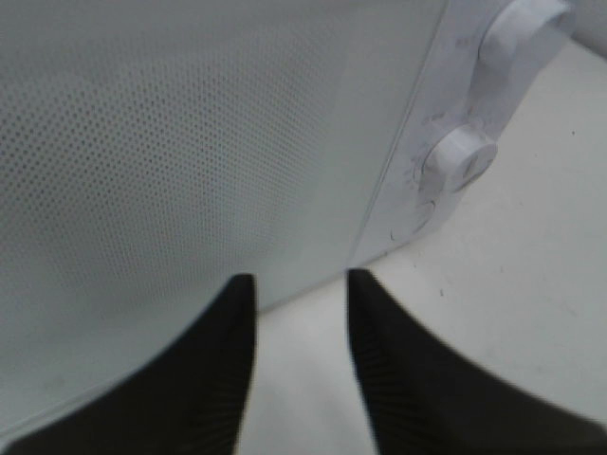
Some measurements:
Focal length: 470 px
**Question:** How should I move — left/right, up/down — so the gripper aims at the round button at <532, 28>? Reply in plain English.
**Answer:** Needs 9.3 cm right and 7.2 cm up to point at the round button at <532, 28>.

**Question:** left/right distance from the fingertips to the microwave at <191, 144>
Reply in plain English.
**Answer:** Just about 3.7 cm left.

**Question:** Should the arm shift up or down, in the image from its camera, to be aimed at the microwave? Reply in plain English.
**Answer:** I'd say up.

